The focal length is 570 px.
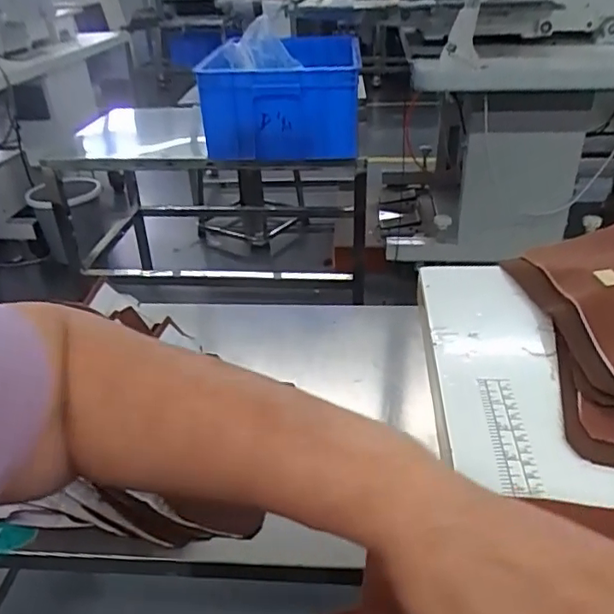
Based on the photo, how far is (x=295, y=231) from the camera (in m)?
2.195

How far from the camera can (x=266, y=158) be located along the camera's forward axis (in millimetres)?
1344

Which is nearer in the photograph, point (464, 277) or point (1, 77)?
point (464, 277)

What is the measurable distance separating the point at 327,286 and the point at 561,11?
1.066m

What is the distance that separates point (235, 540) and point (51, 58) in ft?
6.921

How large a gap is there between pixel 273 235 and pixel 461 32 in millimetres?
1001

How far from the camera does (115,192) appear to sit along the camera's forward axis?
2.742 m

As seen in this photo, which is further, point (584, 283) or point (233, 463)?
point (584, 283)

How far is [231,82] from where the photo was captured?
128.4 centimetres

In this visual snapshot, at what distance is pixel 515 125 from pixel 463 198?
29.3 cm

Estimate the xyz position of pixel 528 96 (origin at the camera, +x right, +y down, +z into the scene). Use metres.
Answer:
(0.624, -0.592, 1.602)

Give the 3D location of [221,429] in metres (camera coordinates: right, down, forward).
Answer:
(-0.041, 0.060, 0.277)

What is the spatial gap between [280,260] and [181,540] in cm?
180.3

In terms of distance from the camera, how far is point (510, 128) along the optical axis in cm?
173.1

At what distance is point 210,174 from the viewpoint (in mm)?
2563

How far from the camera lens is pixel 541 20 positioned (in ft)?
5.629

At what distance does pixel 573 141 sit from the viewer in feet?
5.685

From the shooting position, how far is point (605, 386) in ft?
1.240

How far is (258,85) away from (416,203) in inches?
54.09

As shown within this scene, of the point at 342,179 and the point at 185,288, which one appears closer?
the point at 185,288

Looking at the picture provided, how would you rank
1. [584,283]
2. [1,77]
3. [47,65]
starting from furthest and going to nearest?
[47,65] > [1,77] > [584,283]

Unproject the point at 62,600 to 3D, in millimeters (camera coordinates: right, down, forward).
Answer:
(-436, 525, 1018)

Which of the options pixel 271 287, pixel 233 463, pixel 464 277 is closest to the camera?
pixel 233 463
